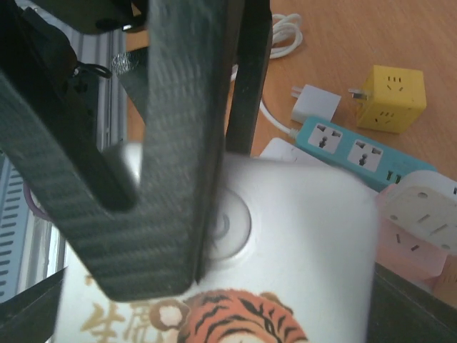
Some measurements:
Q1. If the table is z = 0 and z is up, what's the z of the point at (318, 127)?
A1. 1.1 inches.

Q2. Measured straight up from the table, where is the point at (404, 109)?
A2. 2.0 inches.

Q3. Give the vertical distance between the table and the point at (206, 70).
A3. 11.5 inches.

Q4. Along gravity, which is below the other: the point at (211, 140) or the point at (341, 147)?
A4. The point at (341, 147).

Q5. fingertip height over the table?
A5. 8.6 inches.

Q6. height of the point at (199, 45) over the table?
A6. 11.6 inches.

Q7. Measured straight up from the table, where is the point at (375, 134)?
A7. 0.0 inches.

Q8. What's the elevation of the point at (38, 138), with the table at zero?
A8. 11.2 inches.

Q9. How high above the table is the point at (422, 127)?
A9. 0.0 inches.

